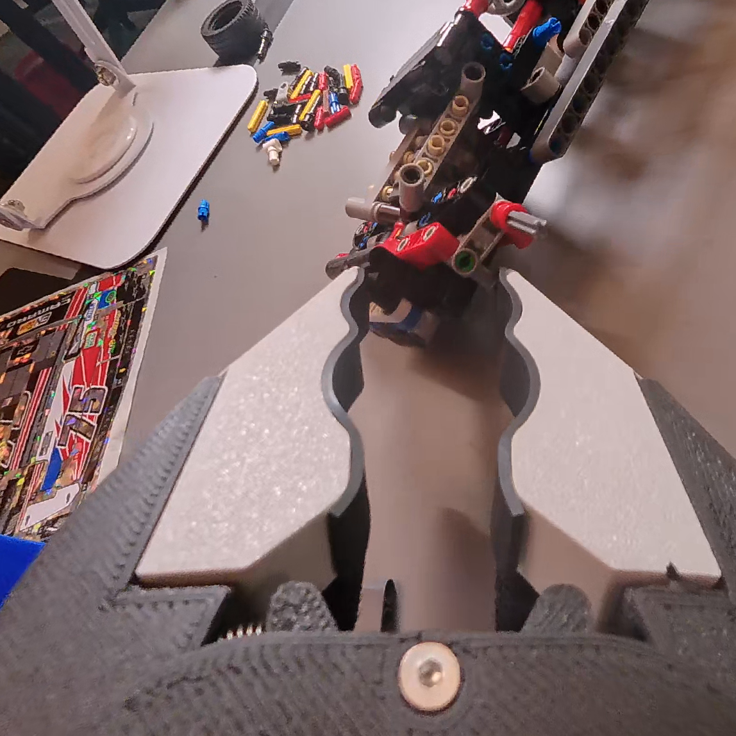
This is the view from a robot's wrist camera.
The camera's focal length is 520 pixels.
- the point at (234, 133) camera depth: 33.2 centimetres.
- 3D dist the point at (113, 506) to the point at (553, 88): 15.8 centimetres.
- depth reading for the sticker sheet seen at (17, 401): 31.9 centimetres.
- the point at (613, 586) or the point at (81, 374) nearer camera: The point at (613, 586).
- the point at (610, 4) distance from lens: 15.0 centimetres.
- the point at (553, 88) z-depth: 14.9 centimetres.
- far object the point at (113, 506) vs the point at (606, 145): The point at (606, 145).
